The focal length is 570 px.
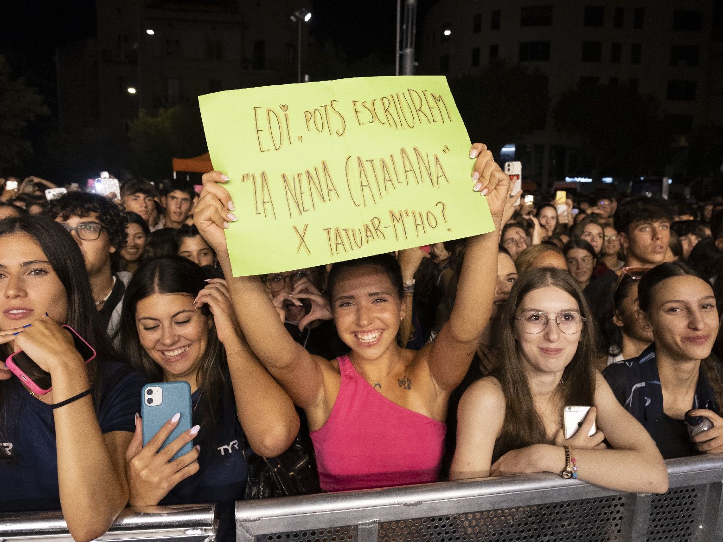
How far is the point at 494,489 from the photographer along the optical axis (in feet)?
5.18

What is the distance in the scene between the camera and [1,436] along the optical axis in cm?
185

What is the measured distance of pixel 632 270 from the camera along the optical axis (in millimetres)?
4193

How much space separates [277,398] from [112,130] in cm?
5905

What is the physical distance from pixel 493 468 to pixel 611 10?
55912 millimetres

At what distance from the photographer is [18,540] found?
1476 mm

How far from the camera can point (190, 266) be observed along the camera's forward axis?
2578 mm

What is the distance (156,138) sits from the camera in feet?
136

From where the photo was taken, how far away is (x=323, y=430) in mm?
2220

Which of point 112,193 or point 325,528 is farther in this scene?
point 112,193

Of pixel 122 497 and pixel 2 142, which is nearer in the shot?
pixel 122 497

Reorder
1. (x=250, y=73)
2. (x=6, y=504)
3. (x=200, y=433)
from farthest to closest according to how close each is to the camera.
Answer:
1. (x=250, y=73)
2. (x=200, y=433)
3. (x=6, y=504)

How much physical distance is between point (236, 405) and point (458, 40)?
56.7 m

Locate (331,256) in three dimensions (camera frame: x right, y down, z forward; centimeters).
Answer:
(-9, -5, 181)

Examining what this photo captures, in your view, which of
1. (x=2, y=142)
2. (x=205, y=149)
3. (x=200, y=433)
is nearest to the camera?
(x=200, y=433)

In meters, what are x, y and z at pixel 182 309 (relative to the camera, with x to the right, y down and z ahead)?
(-0.76, 0.16, 2.45)

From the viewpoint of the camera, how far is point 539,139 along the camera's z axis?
48.0 metres

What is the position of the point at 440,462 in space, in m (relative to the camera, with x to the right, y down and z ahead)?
(0.32, 0.77, 2.28)

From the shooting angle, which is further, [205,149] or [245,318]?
[205,149]

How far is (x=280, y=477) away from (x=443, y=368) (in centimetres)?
76

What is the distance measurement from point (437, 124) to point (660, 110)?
56320 mm

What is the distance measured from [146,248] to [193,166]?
1408cm

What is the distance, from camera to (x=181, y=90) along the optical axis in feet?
169
